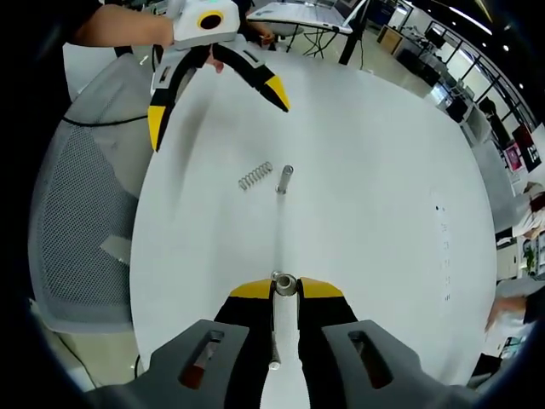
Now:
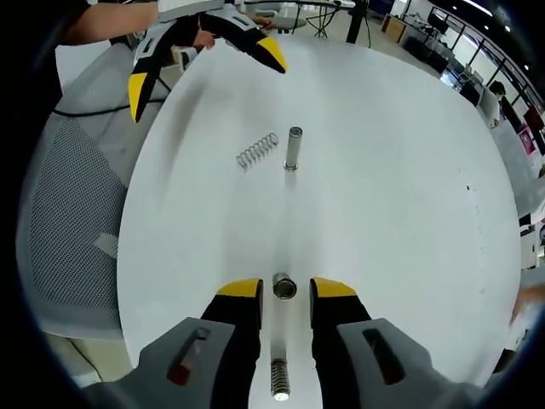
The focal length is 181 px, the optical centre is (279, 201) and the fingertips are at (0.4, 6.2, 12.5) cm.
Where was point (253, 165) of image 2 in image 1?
[251, 187]
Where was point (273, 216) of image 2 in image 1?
[266, 230]
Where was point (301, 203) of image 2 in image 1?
[289, 220]
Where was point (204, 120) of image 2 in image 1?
[209, 143]
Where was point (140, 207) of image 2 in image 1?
[153, 217]
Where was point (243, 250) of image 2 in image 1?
[241, 258]
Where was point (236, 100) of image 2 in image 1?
[237, 126]
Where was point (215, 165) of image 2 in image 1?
[219, 186]
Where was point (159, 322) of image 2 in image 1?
[167, 316]
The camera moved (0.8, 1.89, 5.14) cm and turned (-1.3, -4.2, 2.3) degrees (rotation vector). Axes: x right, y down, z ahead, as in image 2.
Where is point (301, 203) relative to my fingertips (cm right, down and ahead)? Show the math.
Same point in image 1: (289, 220)
Lens distortion: too large to triangulate
Estimated depth ≈ 18.7 cm
Right of the camera = (x - centre x) × depth / focal length = (301 - 279) × 18.7 / 181 = 2.3 cm
Down from the camera = (y - centre y) × depth / focal length = (203 - 201) × 18.7 / 181 = 0.2 cm
From the fingertips = (right, down, depth) - fingertips = (2.3, 0.2, 18.7) - (0.4, 6.2, 12.5) = (1.9, -6.0, 6.2) cm
If I closed now, would that point be between the fingertips? no
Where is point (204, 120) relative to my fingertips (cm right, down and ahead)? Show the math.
Same point in image 1: (209, 143)
Lens distortion: too large to triangulate
Estimated depth ≈ 22.5 cm
Right of the camera ≈ -10.8 cm
Down from the camera ≈ -11.6 cm
From the fingertips = (right, down, depth) - fingertips = (-10.8, -11.6, 22.5) - (0.4, 6.2, 12.5) = (-11.2, -17.8, 10.0) cm
If I closed now, would that point be between the fingertips? no
